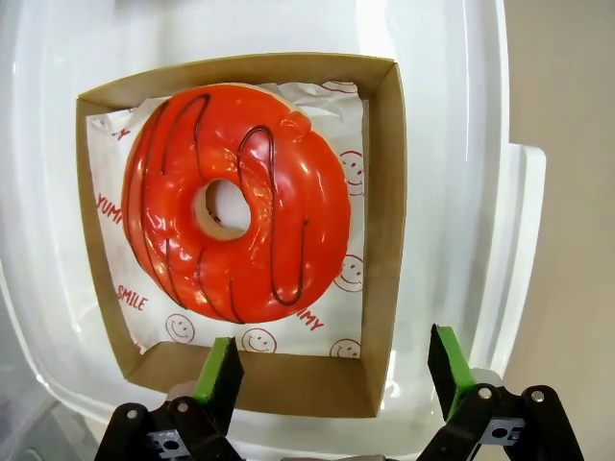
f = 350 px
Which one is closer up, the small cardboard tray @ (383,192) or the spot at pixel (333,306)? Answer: the small cardboard tray @ (383,192)
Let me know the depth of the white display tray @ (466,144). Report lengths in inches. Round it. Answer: 5 in
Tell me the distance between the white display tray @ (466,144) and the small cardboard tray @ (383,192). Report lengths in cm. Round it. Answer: 4 cm
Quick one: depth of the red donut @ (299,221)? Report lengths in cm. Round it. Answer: 11 cm
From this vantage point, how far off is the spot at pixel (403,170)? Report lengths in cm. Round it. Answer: 10 cm
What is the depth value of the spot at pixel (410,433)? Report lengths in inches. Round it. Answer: 7 in
